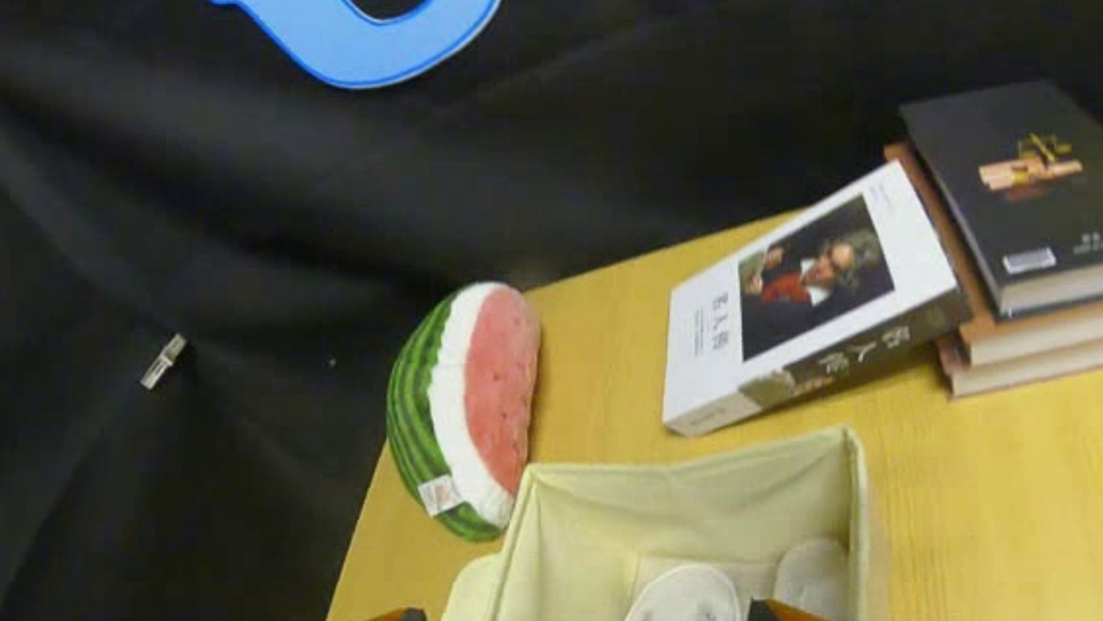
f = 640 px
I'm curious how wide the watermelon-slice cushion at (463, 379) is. Roughly 14.0cm.
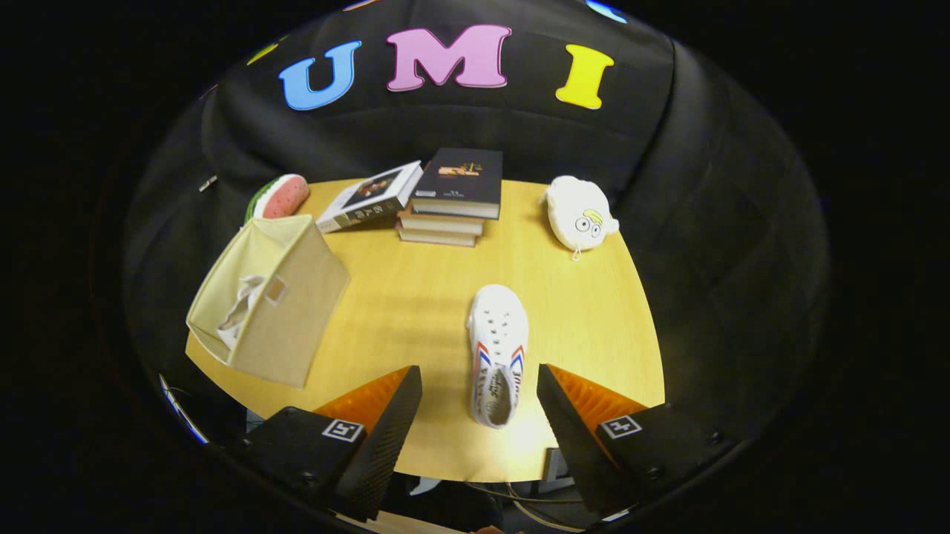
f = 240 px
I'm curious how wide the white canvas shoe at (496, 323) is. Roughly 6.9cm.
